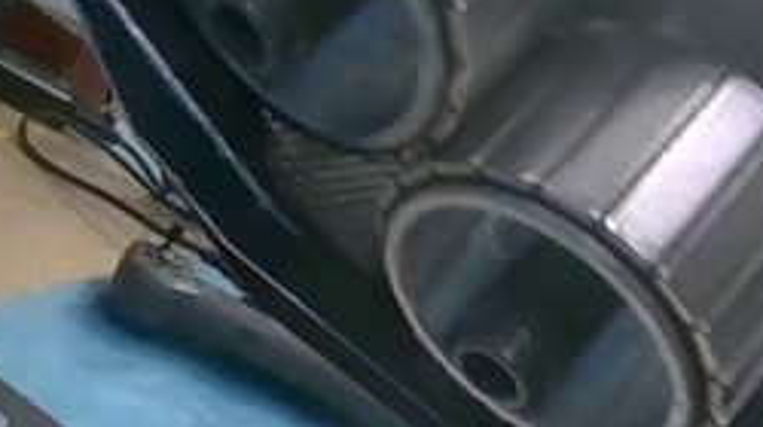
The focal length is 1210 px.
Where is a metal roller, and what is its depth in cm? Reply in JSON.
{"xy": [621, 242], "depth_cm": 9.0}
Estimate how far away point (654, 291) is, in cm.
9.1
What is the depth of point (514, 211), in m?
0.09
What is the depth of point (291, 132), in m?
0.11
